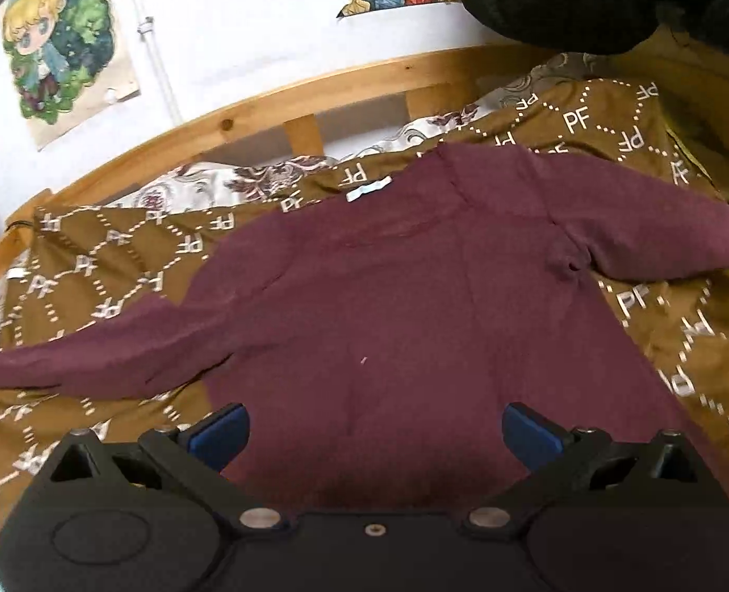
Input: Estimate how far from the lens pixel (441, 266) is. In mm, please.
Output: The camera is 369 mm from pixel (441, 266).
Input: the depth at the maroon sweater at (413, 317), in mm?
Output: The maroon sweater at (413, 317) sits about 341 mm away.
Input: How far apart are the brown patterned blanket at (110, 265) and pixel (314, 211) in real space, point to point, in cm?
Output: Just about 26.5 cm.
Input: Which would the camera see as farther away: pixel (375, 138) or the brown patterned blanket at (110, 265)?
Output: That's pixel (375, 138).
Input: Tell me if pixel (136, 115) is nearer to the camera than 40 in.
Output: yes
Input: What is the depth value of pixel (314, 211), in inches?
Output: Roughly 18.4 in.
